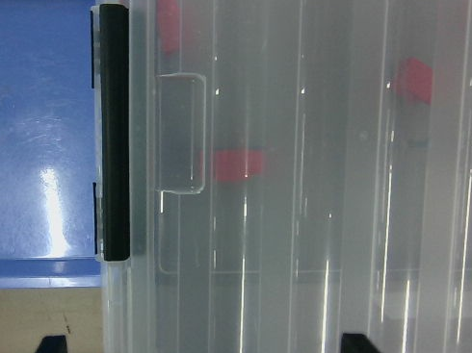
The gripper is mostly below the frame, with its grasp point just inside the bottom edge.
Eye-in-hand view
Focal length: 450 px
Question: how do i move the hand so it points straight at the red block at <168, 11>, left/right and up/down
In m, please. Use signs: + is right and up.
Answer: -0.015, 0.159

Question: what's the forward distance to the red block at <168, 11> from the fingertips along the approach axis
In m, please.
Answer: 0.169

